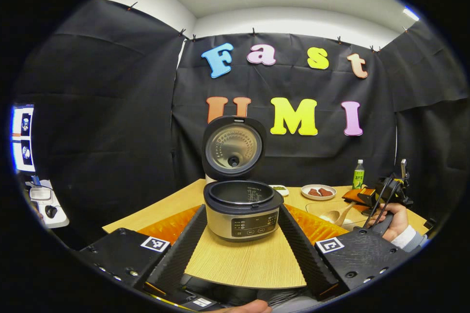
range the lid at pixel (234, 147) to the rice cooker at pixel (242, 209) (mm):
246
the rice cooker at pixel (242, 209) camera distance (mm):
321
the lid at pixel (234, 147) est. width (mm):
203
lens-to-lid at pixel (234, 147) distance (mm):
512
